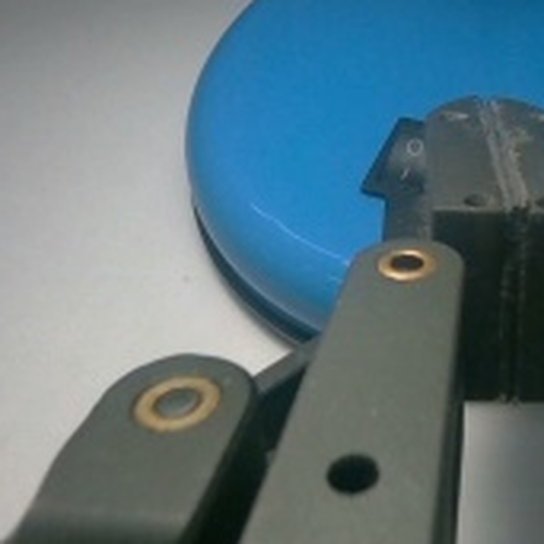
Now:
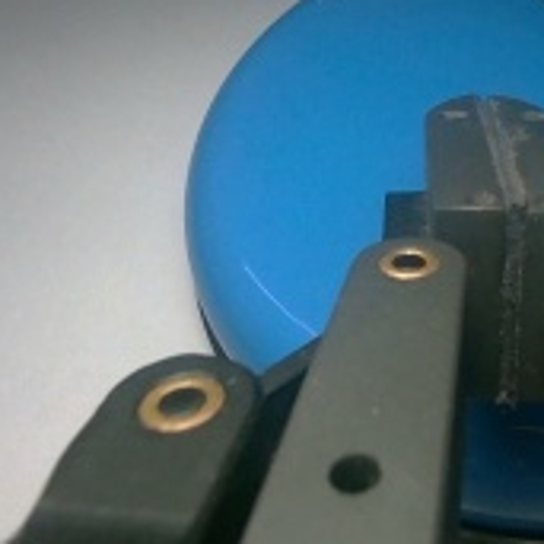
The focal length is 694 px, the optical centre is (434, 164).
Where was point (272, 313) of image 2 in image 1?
[254, 225]
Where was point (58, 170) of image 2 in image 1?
[67, 129]
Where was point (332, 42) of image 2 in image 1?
[303, 15]
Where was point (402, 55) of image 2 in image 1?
[361, 25]
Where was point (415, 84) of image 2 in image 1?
[371, 48]
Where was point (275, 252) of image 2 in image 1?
[256, 179]
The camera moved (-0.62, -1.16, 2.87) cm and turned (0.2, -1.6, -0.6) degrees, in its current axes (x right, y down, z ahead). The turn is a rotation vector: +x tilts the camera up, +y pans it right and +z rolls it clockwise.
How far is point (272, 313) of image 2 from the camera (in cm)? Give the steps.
In image 1: (254, 225)
Lens distortion: small
Corrected for the turn = (254, 225) rotated by (-0.2, 1.6, 0.6) degrees = (274, 225)
Parallax in y = 225 - 313 = -88 px
Pixels from centre = 225 - 164 = 61 px
Depth = (focal length · move down - pixels from centre · move ahead) / parallax = (694 · (-1.16) - 61 · 2.87) / (-88) = (-805.04 - 175.07) / (-88) = -980.11 / (-88) = 11.1 cm
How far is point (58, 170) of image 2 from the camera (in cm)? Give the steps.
In image 1: (67, 129)
Lens distortion: small
Corrected for the turn = (67, 129) rotated by (-0.2, 1.6, 0.6) degrees = (92, 128)
Parallax in y = 128 - 170 = -42 px
Pixels from centre = 128 - 164 = -36 px
Depth = (focal length · move down - pixels from centre · move ahead) / parallax = (694 · (-1.16) - (-36) · 2.87) / (-42) = (-805.04 - (-103.32)) / (-42) = -701.72 / (-42) = 16.7 cm
